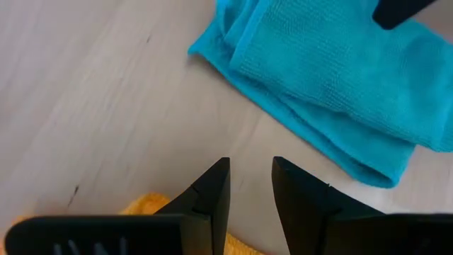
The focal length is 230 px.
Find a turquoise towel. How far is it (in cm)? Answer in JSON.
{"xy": [348, 78], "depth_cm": 12.0}
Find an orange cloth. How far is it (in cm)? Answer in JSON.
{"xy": [153, 201], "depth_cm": 10.7}
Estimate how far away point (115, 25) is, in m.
0.116
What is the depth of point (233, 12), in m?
0.125
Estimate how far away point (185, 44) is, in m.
0.124
